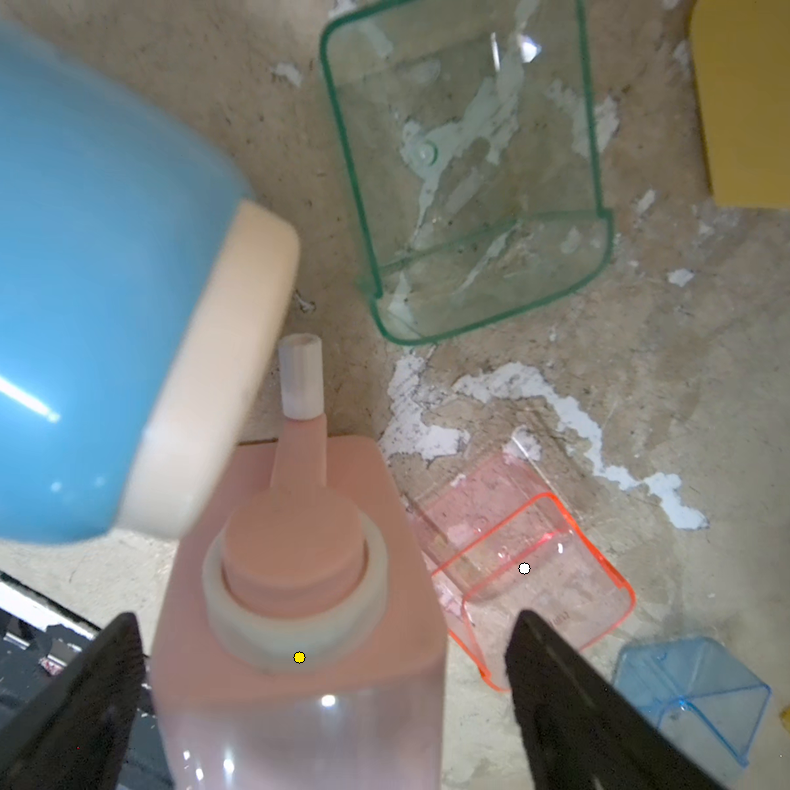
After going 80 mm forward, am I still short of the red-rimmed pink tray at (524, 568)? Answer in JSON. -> {"answer": false}
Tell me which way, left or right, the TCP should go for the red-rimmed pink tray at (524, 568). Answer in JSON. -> {"answer": "right"}
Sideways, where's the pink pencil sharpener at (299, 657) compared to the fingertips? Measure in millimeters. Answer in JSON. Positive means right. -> {"right_mm": -5}
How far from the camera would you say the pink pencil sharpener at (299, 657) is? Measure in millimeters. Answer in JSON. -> {"answer_mm": 70}
